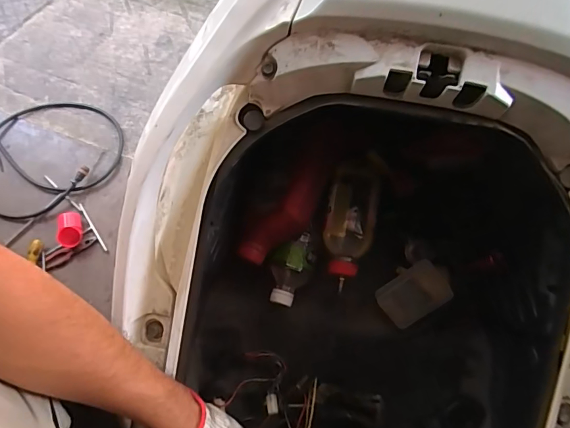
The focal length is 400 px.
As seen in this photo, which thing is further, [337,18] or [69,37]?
[69,37]

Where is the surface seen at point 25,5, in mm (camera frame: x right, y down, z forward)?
(-1175, -945, 1819)

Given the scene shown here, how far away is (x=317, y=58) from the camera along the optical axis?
0.370 m

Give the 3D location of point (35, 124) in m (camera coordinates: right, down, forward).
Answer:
(-0.949, -0.342, 1.528)

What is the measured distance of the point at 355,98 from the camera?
391 millimetres

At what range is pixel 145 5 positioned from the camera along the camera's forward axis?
6.262 feet

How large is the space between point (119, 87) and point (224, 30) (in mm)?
1421

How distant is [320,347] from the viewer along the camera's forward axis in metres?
0.625

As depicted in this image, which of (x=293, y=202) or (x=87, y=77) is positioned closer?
(x=293, y=202)

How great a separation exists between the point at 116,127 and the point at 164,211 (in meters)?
1.205

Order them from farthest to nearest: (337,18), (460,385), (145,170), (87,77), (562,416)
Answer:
1. (87,77)
2. (460,385)
3. (562,416)
4. (145,170)
5. (337,18)

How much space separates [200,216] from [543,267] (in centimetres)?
40.2

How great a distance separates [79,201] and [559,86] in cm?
144.1

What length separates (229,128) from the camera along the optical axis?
42.5cm

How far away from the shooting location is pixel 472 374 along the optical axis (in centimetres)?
59.4

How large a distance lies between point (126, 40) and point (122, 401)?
1.792 metres

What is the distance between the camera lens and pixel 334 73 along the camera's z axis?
14.78 inches

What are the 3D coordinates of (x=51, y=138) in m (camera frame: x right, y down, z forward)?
(-0.878, -0.284, 1.509)

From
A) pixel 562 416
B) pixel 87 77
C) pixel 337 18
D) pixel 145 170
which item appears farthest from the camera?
pixel 87 77

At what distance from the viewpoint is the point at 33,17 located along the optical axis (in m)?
1.802

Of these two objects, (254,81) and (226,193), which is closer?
(254,81)

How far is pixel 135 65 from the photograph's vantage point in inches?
66.51

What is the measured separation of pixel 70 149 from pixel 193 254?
129.2 centimetres
